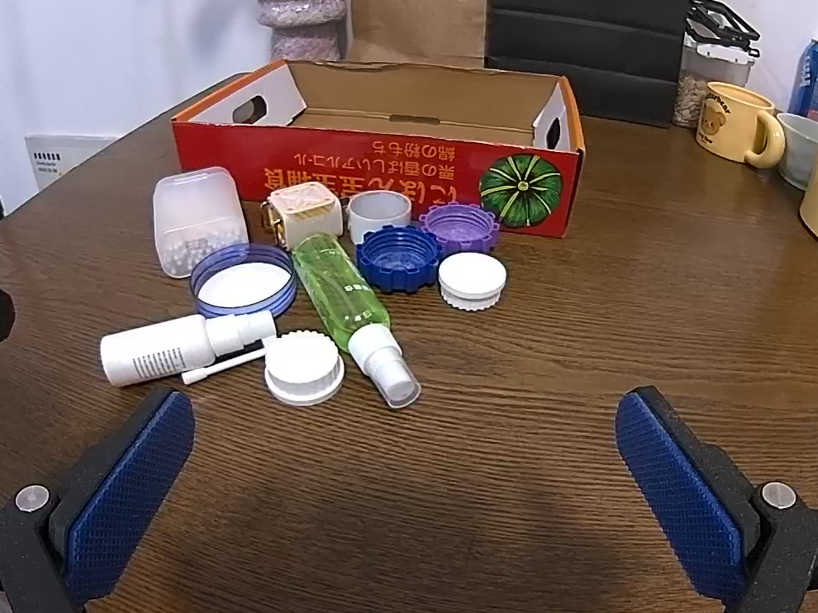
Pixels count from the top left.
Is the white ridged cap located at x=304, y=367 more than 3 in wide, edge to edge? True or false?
False.

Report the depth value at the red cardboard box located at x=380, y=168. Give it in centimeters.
36.3 cm.

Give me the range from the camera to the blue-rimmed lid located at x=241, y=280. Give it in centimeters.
31.6 cm.

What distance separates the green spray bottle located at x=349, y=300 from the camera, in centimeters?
26.1 cm.

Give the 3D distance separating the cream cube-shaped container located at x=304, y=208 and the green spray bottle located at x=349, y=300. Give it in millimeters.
98 mm.

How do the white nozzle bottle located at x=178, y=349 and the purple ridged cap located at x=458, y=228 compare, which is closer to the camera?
The white nozzle bottle.

